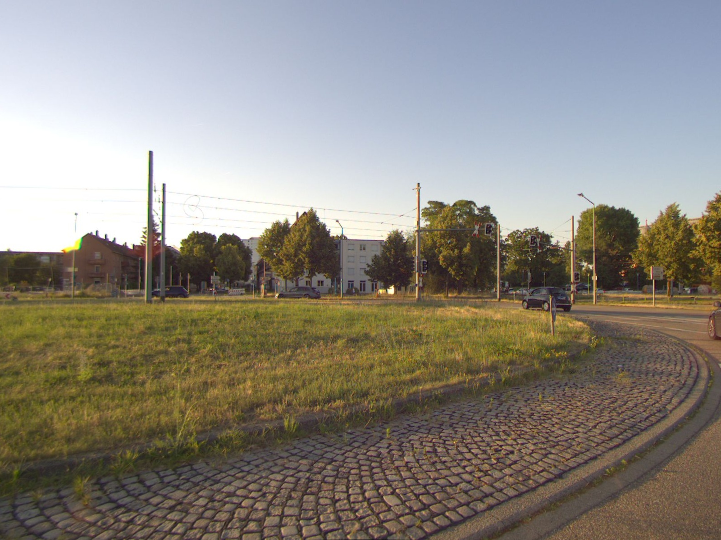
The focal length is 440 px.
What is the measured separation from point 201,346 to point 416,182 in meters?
27.2

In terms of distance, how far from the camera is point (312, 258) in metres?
61.7

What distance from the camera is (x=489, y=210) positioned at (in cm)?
6350

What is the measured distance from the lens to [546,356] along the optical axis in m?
7.66

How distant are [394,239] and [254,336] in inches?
2390

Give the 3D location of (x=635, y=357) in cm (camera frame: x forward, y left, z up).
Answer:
(814, -509, -156)

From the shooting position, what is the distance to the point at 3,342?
7618 mm

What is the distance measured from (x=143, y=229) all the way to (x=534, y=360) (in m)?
23.7

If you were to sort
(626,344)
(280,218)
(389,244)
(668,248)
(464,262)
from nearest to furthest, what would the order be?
1. (626,344)
2. (668,248)
3. (464,262)
4. (389,244)
5. (280,218)

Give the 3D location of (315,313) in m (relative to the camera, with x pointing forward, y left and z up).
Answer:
(14.00, 1.43, -1.34)

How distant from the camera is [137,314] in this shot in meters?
13.0

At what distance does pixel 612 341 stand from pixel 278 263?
215 ft

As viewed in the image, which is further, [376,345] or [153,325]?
[153,325]

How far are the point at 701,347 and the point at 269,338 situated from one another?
9904 mm

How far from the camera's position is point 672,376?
6.73 meters

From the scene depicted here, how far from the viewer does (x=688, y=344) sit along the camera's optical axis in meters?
10.5

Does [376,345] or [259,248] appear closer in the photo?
[376,345]

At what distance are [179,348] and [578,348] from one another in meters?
7.54

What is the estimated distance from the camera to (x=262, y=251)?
71.4m

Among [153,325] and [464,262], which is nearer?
[153,325]

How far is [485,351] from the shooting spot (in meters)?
7.61

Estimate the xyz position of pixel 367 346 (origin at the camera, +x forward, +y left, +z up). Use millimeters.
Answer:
(8417, -136, -1393)

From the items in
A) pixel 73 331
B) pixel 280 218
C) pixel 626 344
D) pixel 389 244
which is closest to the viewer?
pixel 73 331
